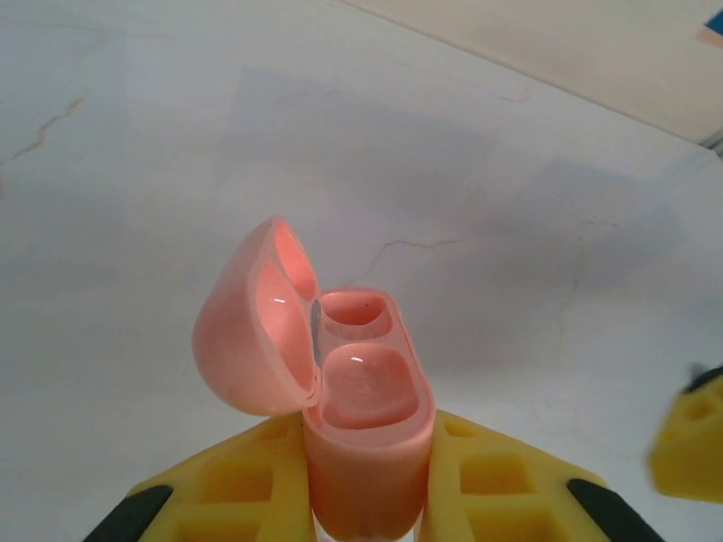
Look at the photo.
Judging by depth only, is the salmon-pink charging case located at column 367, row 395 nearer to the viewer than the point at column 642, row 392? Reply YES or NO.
YES.
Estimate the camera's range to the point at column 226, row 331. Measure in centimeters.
It's about 6.3 centimeters away.
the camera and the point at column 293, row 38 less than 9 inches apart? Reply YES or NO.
NO.
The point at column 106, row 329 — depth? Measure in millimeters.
It's 207 millimeters away.
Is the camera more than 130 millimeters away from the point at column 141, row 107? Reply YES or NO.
YES.
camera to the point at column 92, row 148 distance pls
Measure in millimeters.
Its depth is about 249 millimeters.
